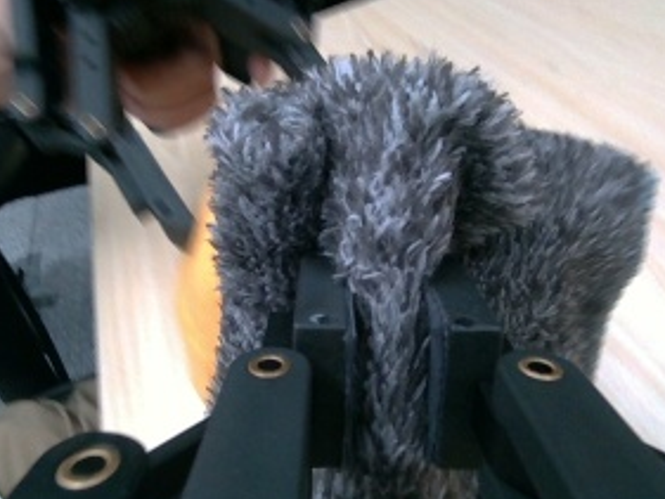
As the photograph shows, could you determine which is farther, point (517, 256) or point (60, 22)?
point (60, 22)

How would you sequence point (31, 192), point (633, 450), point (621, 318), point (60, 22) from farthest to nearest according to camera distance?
point (31, 192) → point (621, 318) → point (60, 22) → point (633, 450)

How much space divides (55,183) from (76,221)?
0.821 feet

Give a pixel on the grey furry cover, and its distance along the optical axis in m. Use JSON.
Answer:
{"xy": [415, 199], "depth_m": 0.077}

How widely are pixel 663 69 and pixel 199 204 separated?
0.322m

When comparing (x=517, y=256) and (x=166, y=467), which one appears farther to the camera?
(x=517, y=256)

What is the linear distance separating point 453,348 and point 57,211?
1.798m

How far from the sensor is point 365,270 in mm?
78

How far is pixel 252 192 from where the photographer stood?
8.2 cm

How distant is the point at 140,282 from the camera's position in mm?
304

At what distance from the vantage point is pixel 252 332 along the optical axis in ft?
0.299

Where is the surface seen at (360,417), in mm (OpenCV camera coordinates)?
(4, 26, 79)

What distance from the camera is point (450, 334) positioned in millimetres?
69

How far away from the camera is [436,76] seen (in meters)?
0.080

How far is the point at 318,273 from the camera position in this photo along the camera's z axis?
8.4cm

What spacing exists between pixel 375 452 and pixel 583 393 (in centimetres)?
3.1

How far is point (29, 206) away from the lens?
65.77 inches

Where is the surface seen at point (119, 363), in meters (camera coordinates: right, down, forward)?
(-0.111, 0.059, 0.266)
